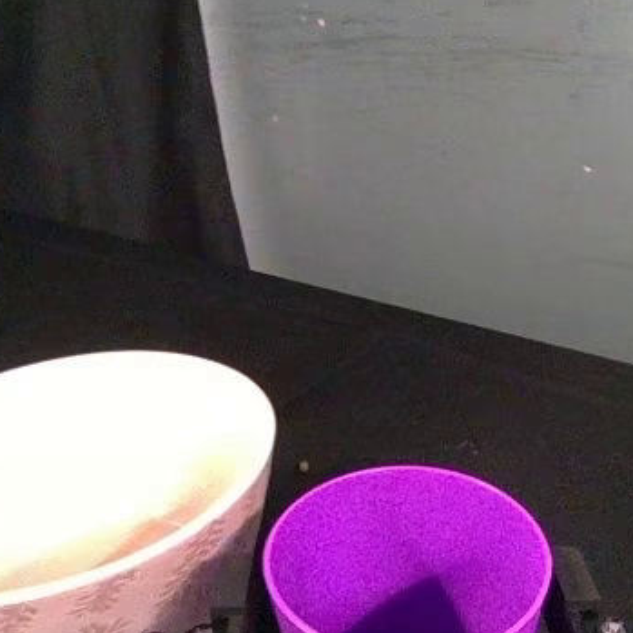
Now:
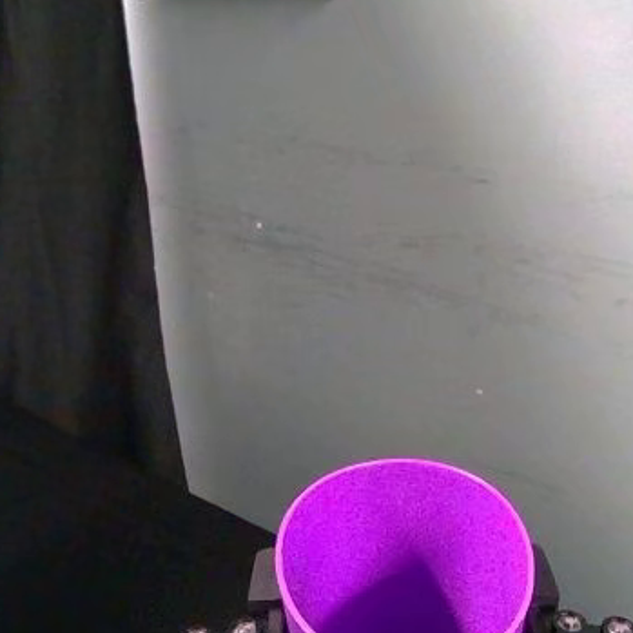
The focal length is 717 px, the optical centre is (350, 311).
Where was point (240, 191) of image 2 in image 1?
out of view
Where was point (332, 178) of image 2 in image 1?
out of view
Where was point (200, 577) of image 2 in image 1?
[268, 330]
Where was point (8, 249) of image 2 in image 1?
[56, 74]
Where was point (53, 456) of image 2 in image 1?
[108, 253]
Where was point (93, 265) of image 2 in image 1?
[147, 89]
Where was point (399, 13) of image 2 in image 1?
out of view
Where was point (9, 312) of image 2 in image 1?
[65, 146]
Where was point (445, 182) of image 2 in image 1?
out of view
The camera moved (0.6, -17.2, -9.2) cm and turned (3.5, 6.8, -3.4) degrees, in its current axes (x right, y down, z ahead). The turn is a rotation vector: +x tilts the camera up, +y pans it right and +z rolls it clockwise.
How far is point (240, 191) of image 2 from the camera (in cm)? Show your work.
In image 1: out of view, so can't triangulate
Estimated depth ~ 91.3 cm
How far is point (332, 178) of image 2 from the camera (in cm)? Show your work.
In image 1: out of view, so can't triangulate
Estimated depth ~ 83.2 cm
